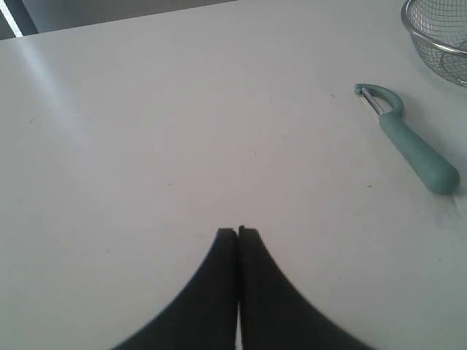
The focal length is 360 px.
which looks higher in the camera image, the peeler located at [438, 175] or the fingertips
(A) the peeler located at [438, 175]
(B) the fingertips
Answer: A
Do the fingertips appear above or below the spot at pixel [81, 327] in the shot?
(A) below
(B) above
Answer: B
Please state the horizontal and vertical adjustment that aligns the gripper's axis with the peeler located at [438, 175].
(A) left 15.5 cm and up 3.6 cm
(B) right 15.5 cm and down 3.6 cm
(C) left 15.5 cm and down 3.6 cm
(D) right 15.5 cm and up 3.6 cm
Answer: B
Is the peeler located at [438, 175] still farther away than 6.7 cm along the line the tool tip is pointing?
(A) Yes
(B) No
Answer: A
